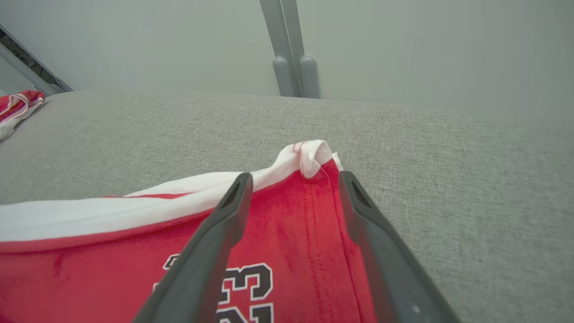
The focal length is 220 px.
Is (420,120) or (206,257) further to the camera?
(420,120)

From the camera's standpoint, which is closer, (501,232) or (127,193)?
(501,232)

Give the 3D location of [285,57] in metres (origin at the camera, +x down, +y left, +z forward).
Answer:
(-0.246, 0.003, 0.523)

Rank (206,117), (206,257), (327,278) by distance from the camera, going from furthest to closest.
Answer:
(206,117) → (327,278) → (206,257)

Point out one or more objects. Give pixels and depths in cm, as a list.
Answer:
- garment (287, 233): 12.8 cm

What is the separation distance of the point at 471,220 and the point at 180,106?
27.6cm

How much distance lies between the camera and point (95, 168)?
0.679ft

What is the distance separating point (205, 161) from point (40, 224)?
114mm

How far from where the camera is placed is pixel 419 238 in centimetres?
12.0

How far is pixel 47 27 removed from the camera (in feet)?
2.154

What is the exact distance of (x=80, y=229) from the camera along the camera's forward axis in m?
0.134

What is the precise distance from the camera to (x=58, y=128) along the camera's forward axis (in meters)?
0.278

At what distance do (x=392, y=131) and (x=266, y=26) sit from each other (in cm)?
42.3

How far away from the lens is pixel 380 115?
0.190 meters

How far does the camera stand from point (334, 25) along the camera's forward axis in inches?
16.95

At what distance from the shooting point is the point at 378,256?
6.6 cm

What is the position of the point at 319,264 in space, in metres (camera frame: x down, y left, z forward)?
(0.053, -0.017, 0.113)

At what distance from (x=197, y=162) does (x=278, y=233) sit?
9.8cm
